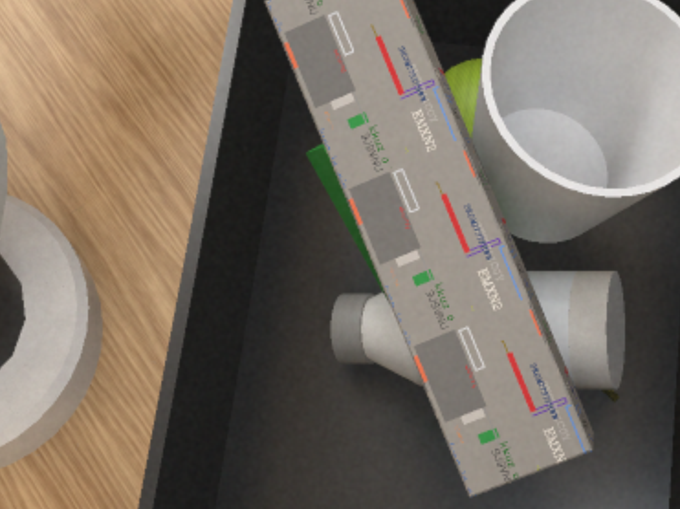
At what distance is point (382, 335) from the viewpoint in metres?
0.59

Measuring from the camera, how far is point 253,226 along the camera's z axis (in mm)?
629

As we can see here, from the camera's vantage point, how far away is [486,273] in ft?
1.61

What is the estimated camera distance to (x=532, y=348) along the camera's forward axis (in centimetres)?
48.8

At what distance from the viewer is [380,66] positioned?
493 millimetres

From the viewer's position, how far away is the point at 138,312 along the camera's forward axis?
25.41 inches
